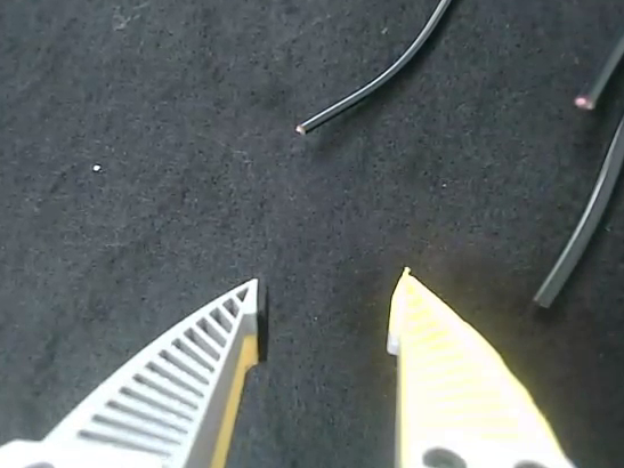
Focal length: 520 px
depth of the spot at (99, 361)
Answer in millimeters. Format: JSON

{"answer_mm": 162}

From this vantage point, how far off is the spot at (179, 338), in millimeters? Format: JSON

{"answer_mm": 104}

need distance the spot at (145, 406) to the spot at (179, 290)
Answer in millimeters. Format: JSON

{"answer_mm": 76}

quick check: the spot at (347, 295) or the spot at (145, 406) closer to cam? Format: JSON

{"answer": "spot at (145, 406)"}

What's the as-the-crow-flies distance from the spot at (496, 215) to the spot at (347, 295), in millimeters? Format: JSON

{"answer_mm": 49}

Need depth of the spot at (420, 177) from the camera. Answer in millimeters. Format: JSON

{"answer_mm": 156}

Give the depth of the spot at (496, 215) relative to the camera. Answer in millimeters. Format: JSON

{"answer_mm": 153}

